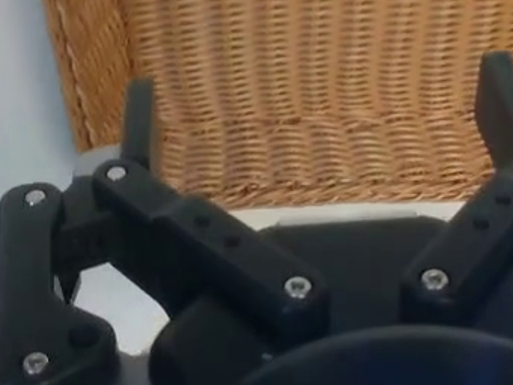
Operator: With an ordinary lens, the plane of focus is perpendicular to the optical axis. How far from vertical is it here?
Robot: 51°
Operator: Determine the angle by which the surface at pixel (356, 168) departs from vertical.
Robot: 27°
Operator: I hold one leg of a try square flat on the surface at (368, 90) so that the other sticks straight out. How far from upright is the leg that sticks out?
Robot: 3°
